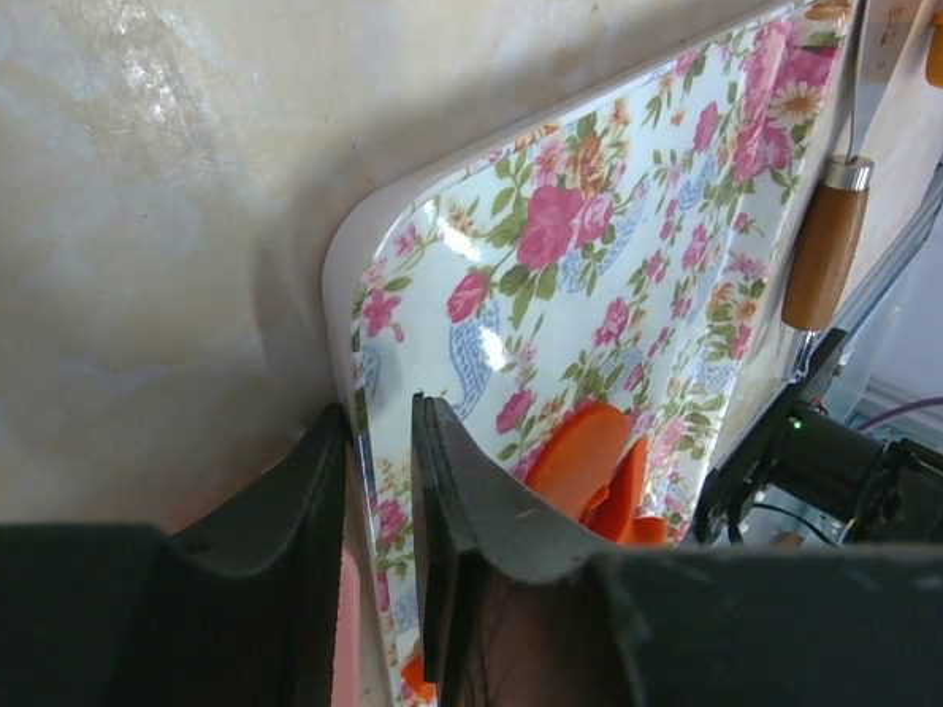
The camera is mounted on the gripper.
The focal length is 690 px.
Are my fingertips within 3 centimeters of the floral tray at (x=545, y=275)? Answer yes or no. No
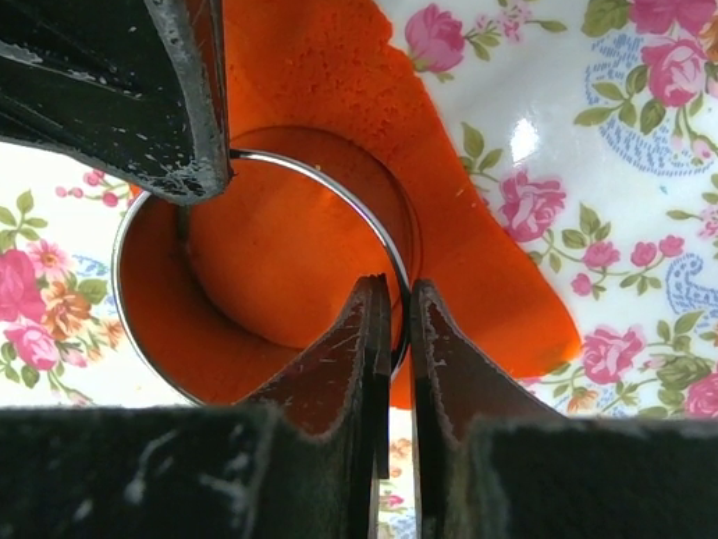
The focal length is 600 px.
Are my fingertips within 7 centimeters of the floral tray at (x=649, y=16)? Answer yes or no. No
